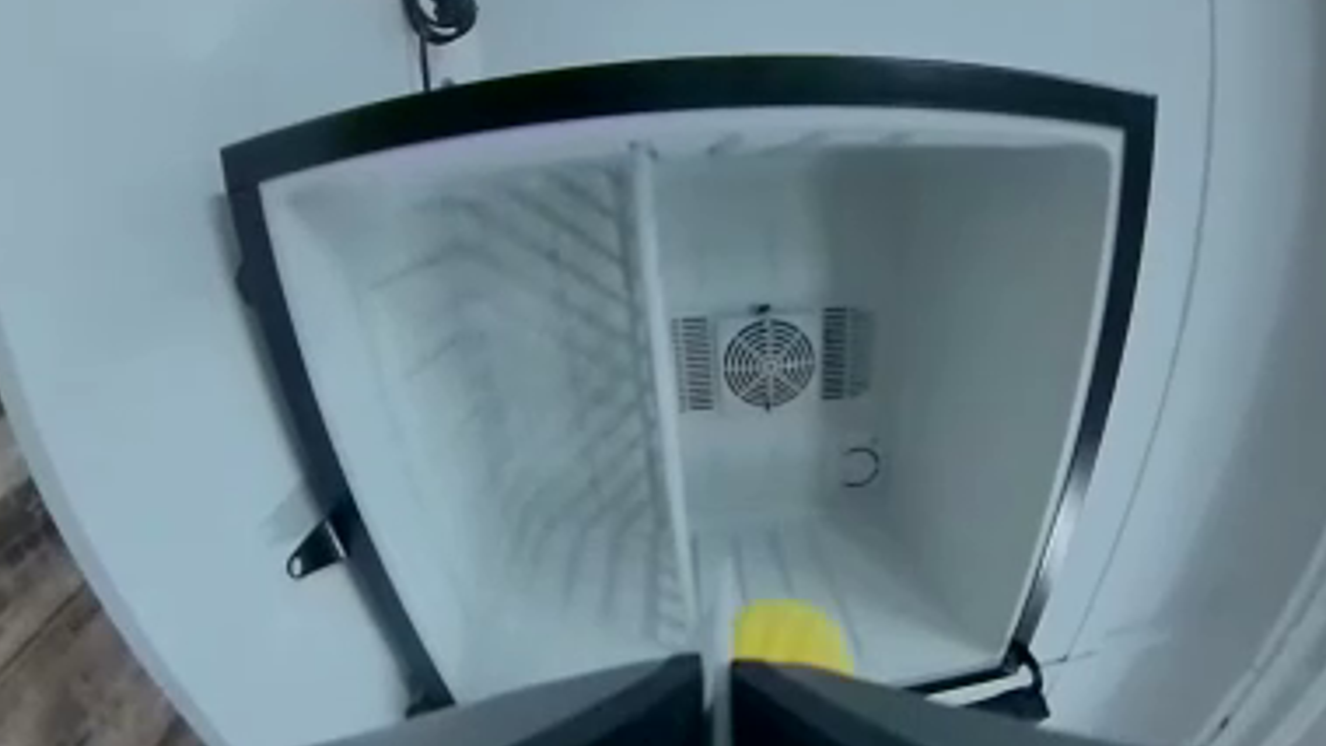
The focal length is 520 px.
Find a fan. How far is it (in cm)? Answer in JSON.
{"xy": [771, 362], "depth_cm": 43.9}
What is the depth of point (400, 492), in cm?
27.6
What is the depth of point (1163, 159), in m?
0.825
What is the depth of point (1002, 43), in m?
0.667
